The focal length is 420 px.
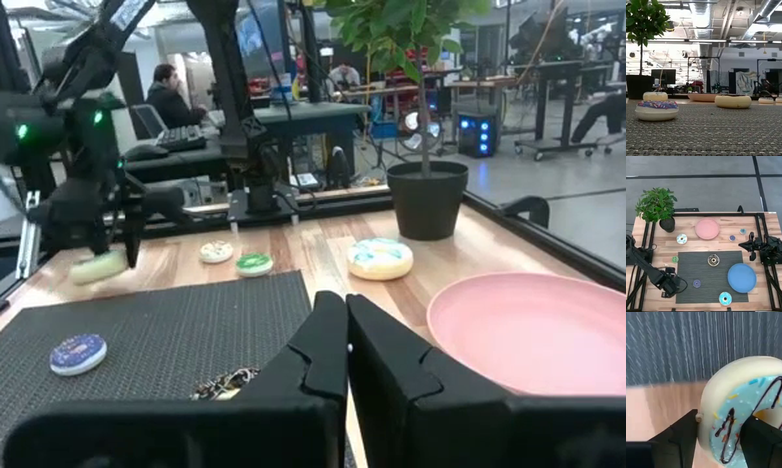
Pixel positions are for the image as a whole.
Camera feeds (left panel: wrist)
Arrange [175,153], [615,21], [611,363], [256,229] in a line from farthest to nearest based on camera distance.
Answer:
[615,21], [175,153], [256,229], [611,363]

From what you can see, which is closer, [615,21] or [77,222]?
[77,222]

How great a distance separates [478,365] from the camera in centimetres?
33.6

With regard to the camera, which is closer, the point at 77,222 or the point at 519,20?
the point at 77,222

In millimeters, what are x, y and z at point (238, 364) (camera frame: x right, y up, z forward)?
(-68, -119, 381)

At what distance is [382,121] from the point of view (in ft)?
12.793

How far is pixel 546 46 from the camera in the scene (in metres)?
3.691

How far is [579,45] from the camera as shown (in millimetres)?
3640

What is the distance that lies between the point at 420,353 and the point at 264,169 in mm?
692

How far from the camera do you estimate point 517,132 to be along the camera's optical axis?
3.946 m

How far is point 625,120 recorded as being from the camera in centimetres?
365.5

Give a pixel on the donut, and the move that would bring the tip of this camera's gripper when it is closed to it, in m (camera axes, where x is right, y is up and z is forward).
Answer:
(98, 268), offset (-0.283, -0.025, 0.424)

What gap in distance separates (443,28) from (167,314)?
46.8 cm

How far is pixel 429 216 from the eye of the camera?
61.2cm

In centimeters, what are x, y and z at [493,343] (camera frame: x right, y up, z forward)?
(15.8, -9.7, 37.2)

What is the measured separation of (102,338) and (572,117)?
4.348 meters

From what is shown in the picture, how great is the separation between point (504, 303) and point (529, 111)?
406.8 cm

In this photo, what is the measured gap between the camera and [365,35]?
21.27 inches
